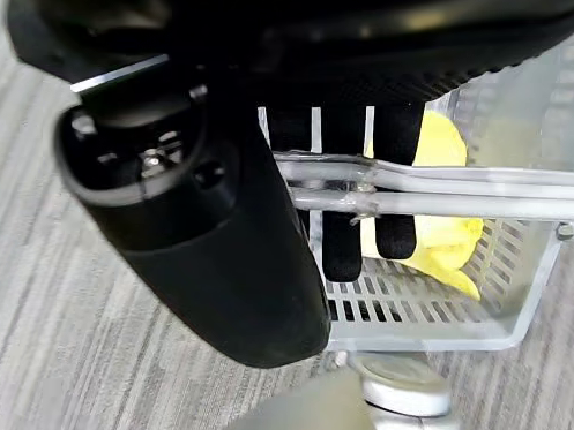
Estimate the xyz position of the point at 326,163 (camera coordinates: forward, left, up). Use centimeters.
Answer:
(10.7, -1.2, 1.6)

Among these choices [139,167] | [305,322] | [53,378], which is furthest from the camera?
[53,378]

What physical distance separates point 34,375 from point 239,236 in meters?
0.924

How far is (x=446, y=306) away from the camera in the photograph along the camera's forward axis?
0.998 ft

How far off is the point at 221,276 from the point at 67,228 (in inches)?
35.16

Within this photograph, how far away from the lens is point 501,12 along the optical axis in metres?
0.047

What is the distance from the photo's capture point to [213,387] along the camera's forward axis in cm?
65.8

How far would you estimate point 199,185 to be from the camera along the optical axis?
0.054 metres

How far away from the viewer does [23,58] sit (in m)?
0.059

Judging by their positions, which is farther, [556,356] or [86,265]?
[86,265]

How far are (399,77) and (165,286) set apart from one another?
0.185 ft

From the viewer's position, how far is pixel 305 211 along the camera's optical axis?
0.112 meters

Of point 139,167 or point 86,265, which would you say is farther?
point 86,265

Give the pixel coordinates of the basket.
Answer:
(550, 130)

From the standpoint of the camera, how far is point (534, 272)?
0.262 m

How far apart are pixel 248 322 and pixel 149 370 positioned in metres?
0.727

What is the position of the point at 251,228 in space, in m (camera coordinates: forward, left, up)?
(0.062, 0.006, -0.002)

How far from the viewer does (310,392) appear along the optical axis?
0.501ft
